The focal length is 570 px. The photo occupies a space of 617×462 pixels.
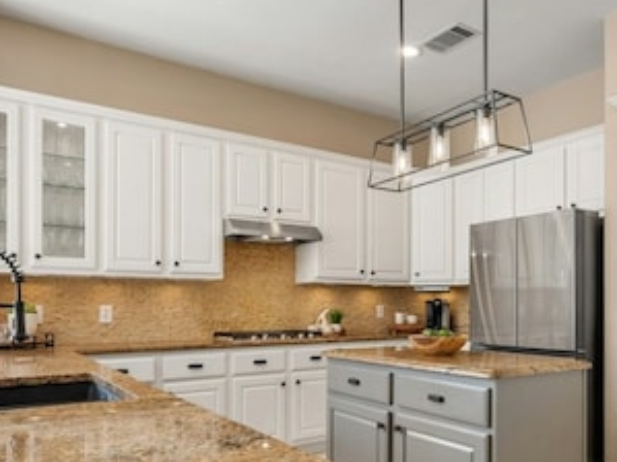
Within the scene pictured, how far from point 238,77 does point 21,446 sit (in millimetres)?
4153

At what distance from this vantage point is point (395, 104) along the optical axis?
5.33 meters

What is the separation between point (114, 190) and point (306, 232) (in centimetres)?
139

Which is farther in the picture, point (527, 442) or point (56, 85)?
point (56, 85)

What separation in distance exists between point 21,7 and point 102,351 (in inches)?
84.2

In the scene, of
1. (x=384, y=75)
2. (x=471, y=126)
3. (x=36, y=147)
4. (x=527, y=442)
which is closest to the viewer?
(x=527, y=442)

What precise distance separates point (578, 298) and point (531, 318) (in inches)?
14.7

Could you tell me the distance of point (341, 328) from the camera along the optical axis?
4.87 metres

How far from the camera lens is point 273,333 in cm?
479

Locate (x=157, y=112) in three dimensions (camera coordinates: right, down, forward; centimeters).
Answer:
(-106, -82, 452)

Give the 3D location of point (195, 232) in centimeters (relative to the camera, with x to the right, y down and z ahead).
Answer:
(-78, 4, 425)

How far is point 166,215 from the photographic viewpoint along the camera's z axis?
13.7 feet

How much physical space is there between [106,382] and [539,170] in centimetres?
349

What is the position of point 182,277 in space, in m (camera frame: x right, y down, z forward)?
(-0.86, 0.35, 4.18)

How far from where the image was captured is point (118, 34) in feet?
13.9

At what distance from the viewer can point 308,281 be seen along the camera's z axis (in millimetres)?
4896

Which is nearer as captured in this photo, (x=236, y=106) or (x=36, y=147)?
(x=36, y=147)

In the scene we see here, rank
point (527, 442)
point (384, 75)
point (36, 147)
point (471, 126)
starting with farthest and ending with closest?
point (471, 126), point (384, 75), point (36, 147), point (527, 442)

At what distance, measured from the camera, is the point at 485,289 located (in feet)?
13.3

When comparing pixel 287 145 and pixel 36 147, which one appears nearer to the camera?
pixel 36 147

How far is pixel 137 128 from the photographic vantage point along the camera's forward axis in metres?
4.17

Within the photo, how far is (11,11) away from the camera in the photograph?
13.2 ft

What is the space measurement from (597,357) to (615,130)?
143cm
